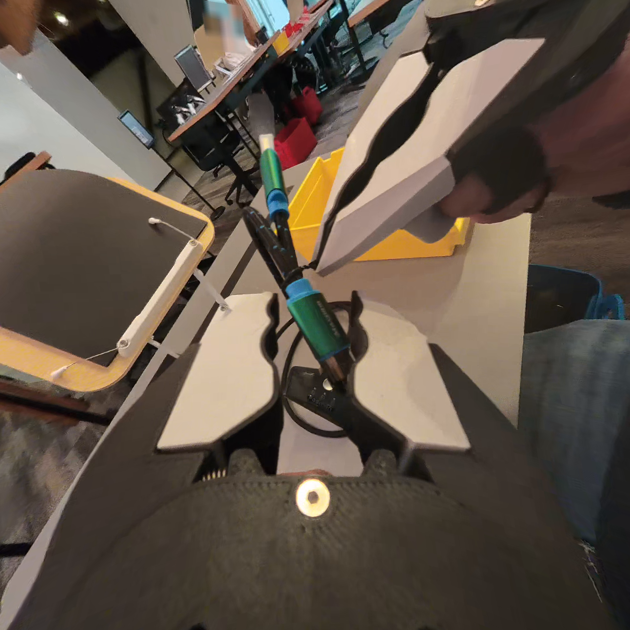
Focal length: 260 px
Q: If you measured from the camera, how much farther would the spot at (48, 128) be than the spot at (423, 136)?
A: 328.0 centimetres
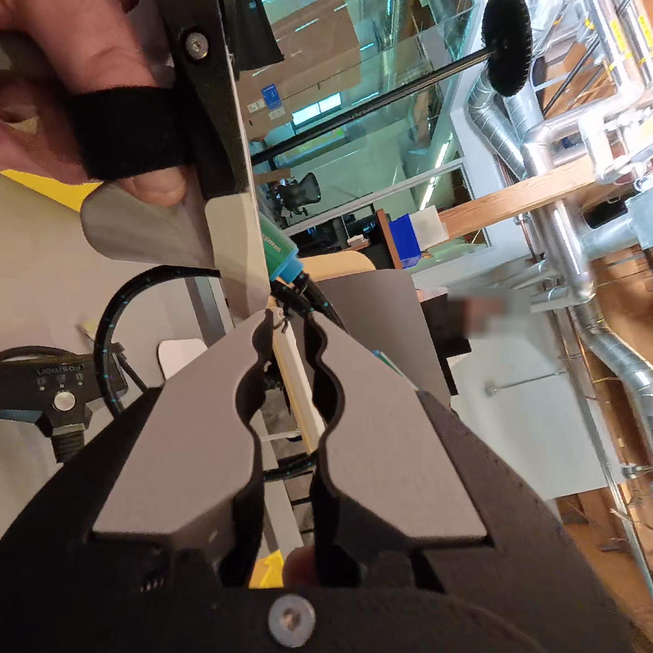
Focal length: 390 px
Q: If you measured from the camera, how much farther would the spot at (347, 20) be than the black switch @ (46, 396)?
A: 334.3 centimetres
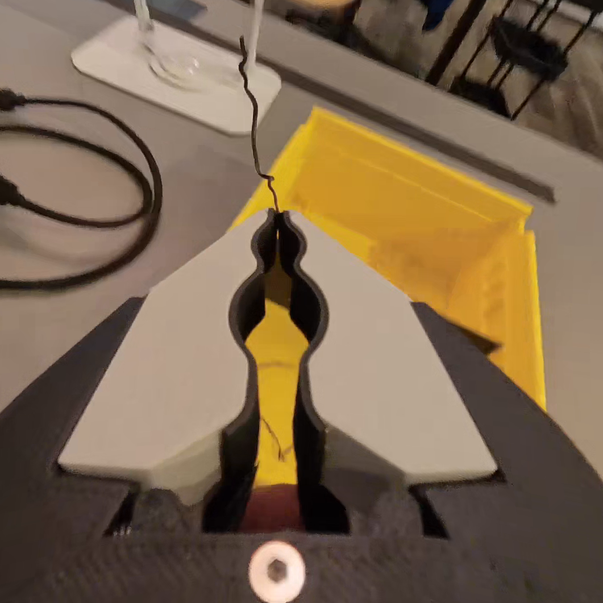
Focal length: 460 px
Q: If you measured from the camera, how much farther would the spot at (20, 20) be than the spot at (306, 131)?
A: 10.9 centimetres
